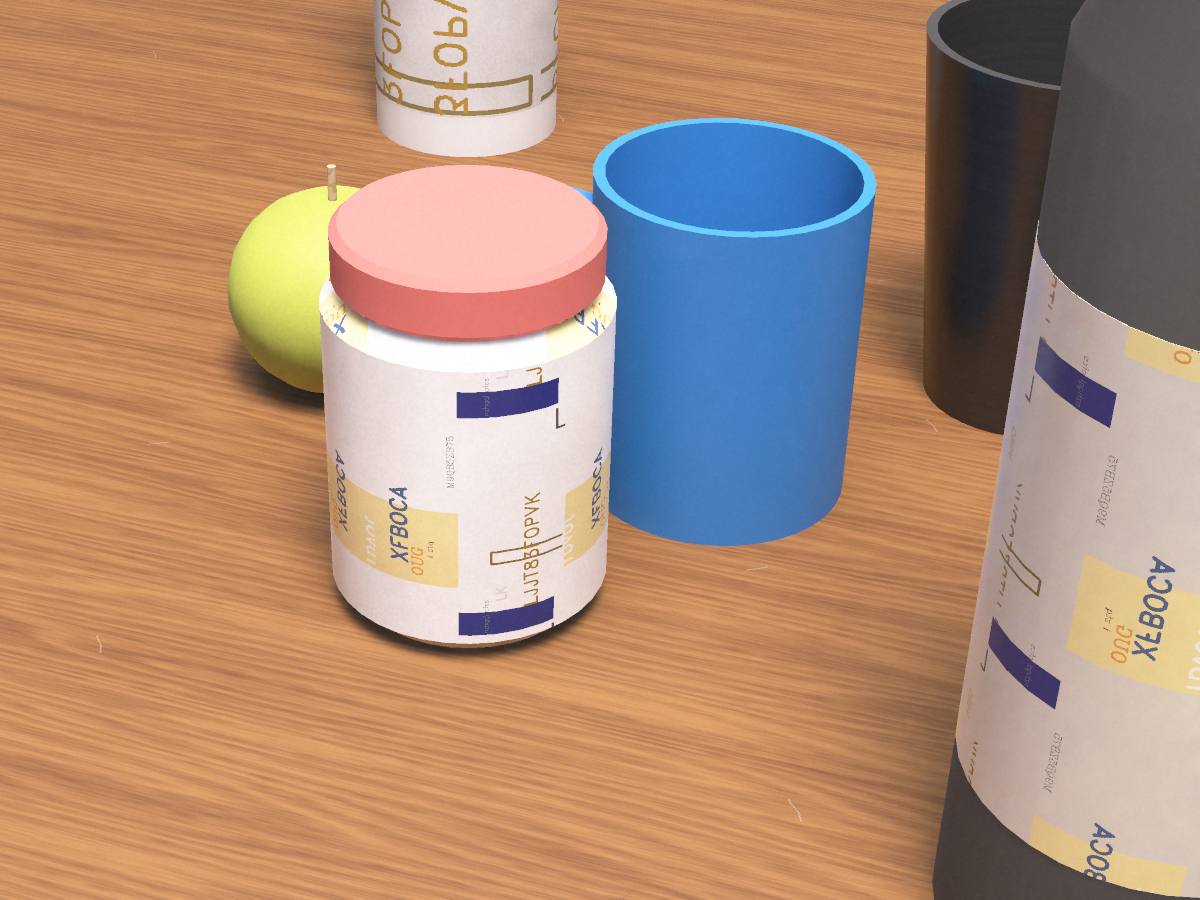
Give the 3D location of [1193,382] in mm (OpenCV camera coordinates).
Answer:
(92, -10, 312)

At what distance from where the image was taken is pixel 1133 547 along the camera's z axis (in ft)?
1.088

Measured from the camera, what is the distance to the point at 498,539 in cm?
46.1

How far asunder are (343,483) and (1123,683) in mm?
197

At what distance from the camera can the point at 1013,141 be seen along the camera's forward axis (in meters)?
0.519

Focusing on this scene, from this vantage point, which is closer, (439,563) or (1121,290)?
(1121,290)

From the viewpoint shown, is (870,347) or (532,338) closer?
(532,338)

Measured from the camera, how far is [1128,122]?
304 mm

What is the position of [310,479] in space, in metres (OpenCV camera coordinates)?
(-0.078, 0.008, 0.544)

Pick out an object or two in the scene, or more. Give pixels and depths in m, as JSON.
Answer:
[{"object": "jar", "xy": [468, 402], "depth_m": 0.440}]

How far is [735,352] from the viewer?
0.492 meters

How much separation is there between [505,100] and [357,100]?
0.077 meters

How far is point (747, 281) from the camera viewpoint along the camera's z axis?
48.2 cm

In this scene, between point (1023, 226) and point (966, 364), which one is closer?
point (1023, 226)

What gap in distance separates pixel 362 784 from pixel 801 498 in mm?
146

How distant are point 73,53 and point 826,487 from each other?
1.359 feet

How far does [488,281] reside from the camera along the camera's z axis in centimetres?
43.0

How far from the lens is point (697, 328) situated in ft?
1.607
